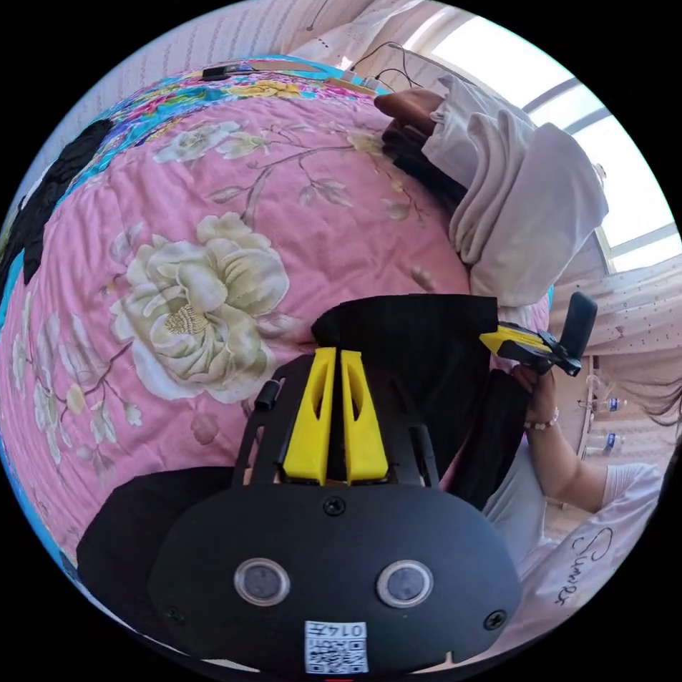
**Question:** From where this photo was taken, how far away is point [308, 229], in inches?
**Answer:** roughly 9.5 inches

**Question:** From where this photo was taken, how far away is point [512, 312], in inches?
**Answer:** roughly 12.7 inches

**Question:** From where this photo was taken, how far away is point [184, 296], in inches?
**Answer:** roughly 7.3 inches

**Question:** From where this photo was taken, how far away is point [361, 238], in inches?
**Answer:** roughly 10.5 inches

**Question:** From where this photo was taken, how far away is point [198, 275], in inches?
**Answer:** roughly 7.6 inches

